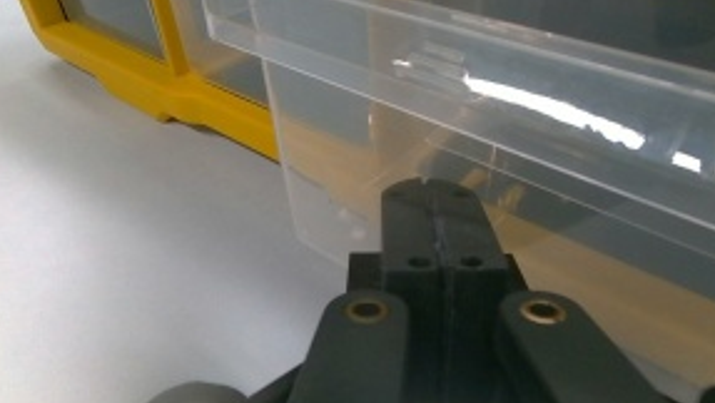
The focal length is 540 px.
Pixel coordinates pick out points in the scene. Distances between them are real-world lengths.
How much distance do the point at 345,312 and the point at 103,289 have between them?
14.1 centimetres

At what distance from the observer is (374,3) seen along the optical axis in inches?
3.22

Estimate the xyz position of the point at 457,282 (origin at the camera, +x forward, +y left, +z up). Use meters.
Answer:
(0.078, -0.014, -0.012)

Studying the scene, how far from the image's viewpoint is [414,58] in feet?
0.26

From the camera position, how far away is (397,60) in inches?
3.27

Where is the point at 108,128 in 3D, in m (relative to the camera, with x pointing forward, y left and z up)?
(0.268, 0.122, 0.036)

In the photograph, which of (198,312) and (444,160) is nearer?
(444,160)

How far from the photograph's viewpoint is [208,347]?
0.540 feet

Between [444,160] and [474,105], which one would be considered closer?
[474,105]

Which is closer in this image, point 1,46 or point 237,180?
point 237,180

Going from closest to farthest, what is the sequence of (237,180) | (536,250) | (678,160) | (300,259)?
(678,160), (536,250), (300,259), (237,180)

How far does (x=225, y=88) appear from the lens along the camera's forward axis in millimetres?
238

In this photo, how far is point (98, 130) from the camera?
266 mm

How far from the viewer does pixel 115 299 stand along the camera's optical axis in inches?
7.14

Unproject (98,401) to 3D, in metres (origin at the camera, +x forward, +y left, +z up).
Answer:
(0.152, 0.071, -0.055)

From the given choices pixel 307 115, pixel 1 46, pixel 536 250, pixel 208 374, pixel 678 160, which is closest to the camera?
pixel 678 160

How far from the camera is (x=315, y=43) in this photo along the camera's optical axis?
9.3 centimetres

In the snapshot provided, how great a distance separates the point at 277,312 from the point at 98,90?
197 millimetres

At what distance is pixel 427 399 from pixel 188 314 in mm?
112

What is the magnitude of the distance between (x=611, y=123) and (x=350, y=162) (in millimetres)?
71

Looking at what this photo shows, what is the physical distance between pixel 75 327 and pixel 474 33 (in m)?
0.16

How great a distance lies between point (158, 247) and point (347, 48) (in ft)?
0.45

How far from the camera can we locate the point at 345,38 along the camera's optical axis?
88mm
